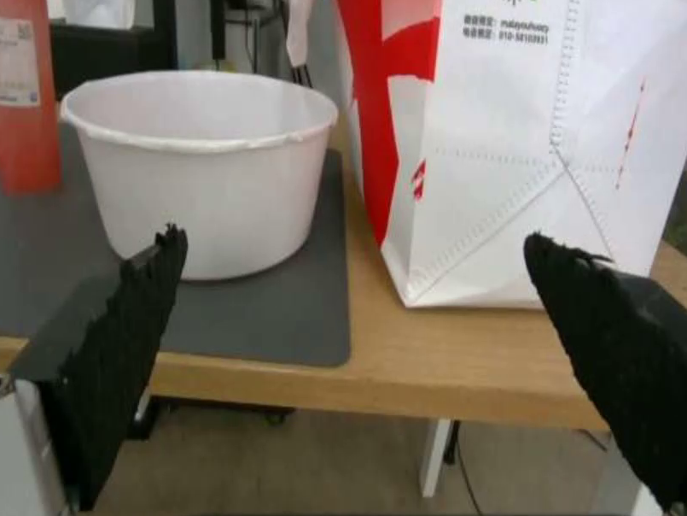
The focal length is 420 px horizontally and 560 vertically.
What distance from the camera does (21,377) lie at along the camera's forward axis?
68 millimetres

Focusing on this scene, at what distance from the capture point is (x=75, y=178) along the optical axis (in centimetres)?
45.5

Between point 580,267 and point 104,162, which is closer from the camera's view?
point 580,267

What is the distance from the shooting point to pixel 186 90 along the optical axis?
0.452 m

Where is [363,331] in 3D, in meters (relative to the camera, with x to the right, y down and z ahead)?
(0.014, 0.042, 0.319)

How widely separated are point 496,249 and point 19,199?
456mm

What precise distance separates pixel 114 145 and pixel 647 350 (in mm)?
300

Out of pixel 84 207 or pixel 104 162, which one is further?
pixel 84 207

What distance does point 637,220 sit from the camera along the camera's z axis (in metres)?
0.332

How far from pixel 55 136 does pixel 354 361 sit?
1.203ft

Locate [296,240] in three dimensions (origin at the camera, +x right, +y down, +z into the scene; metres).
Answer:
(-0.043, -0.012, 0.374)

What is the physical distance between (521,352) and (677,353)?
255mm

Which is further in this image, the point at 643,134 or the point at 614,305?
the point at 643,134

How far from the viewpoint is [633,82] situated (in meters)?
0.298

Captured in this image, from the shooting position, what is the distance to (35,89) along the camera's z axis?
385 millimetres

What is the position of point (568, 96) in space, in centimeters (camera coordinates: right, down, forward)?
(15.9, -8.6, 29.6)

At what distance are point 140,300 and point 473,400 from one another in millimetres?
248

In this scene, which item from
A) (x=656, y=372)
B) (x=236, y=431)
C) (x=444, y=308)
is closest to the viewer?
(x=656, y=372)

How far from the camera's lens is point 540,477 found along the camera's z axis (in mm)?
1242

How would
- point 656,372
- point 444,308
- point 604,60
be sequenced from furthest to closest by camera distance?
point 444,308, point 604,60, point 656,372

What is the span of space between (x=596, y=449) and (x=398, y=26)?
1.421 meters

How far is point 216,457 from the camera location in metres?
1.144

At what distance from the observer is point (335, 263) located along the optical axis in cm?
38.1
